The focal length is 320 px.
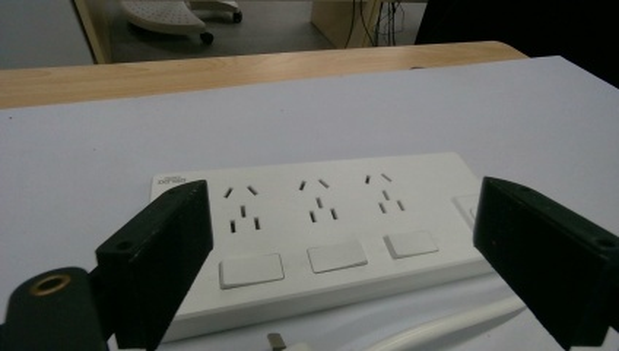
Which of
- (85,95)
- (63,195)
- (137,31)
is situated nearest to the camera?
(63,195)

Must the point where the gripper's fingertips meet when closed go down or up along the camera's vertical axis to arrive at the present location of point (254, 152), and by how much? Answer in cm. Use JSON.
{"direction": "up", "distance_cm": 2.5}

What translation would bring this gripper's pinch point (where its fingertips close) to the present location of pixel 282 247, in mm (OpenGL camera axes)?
(-24, -30, -49)

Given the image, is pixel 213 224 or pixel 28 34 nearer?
pixel 213 224

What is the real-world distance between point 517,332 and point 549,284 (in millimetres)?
137

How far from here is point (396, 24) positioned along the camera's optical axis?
1.786 metres

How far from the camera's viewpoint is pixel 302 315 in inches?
6.52

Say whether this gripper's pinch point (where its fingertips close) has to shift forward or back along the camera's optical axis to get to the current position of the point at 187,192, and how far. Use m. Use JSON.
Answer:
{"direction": "back", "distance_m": 0.027}

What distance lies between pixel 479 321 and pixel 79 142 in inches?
10.87

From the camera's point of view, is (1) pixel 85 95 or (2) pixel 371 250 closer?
(2) pixel 371 250

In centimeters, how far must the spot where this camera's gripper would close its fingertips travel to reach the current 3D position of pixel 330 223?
6.7

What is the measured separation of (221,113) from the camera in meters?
0.272

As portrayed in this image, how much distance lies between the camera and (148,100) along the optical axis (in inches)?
10.63

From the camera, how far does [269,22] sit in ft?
6.908

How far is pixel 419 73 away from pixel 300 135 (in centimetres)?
19.8

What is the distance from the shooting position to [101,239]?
0.178m

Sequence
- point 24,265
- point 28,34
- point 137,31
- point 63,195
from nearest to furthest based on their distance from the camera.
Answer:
point 24,265 → point 63,195 → point 28,34 → point 137,31

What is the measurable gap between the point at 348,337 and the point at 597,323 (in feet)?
0.385

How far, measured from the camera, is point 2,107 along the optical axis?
266mm

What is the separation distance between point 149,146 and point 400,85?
261 mm

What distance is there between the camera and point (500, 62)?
440 mm

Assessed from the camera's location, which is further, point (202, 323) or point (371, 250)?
point (371, 250)

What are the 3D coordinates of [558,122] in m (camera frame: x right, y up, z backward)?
(0.276, 0.060, -0.349)

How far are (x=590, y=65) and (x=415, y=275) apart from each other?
0.907m

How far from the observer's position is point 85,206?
0.625 feet

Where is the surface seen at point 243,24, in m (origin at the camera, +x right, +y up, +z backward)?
(-0.428, 0.971, -2.024)

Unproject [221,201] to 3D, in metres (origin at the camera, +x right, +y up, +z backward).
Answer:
(-0.050, -0.014, -0.178)
